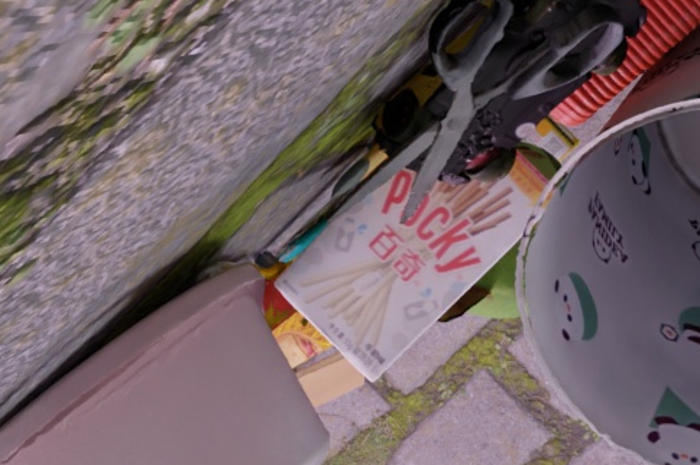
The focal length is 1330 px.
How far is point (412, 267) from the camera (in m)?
0.757
